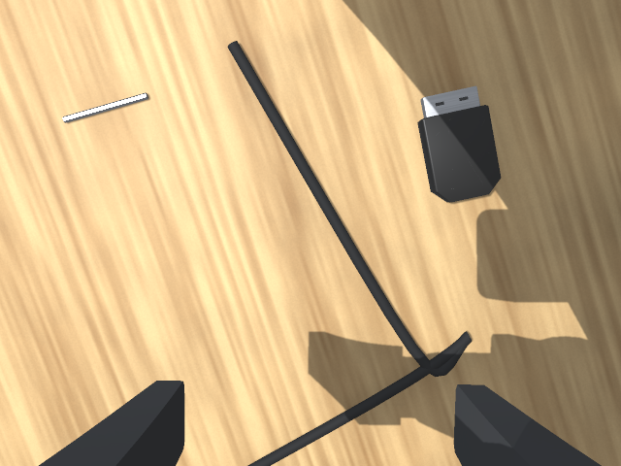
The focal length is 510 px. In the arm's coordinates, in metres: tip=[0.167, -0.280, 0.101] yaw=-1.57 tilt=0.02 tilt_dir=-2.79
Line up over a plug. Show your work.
Plug: at (458, 145)
Going straight down, the gripper lands at: (314, 313)
Offset right in the picture ≈ 0.060 m
Offset up in the picture ≈ 0.076 m
Picture right, in the arm's axes = (cos(yaw), sin(yaw)) = (cos(-1.57), sin(-1.57)) = (0.001, -1.000)
Picture up, in the arm's axes = (-sin(yaw), cos(yaw)) = (1.000, 0.001)
Move = offset right · picture right + offset up · picture up = 0.060 · (0.001, -1.000) + 0.076 · (1.000, 0.001) = (0.076, -0.060) m
Goal = tip + move = (0.167, -0.280) + (0.076, -0.060) = (0.243, -0.340) m
Distance to move = √(0.076² + (-0.060)²) = 0.097 m
Lined up before the move (within 0.02 m)? 0.097 ≥ 0.02, so no
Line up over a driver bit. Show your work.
Driver bit: at (105, 108)
Going straight down, the gripper lands at: (314, 313)
Offset right in the picture ≈ -0.093 m
Offset up in the picture ≈ 0.091 m
Picture right, in the arm's axes = (cos(yaw), sin(yaw)) = (cos(-1.57), sin(-1.57)) = (0.001, -1.000)
Picture up, in the arm's axes = (-sin(yaw), cos(yaw)) = (1.000, 0.001)
Move = offset right · picture right + offset up · picture up = -0.093 · (0.001, -1.000) + 0.091 · (1.000, 0.001) = (0.091, 0.093) m
Goal = tip + move = (0.167, -0.280) + (0.091, 0.093) = (0.258, -0.187) m
Distance to move = √(0.091² + 0.093²) = 0.130 m
Lined up before the move (within 0.02 m)? 0.130 ≥ 0.02, so no
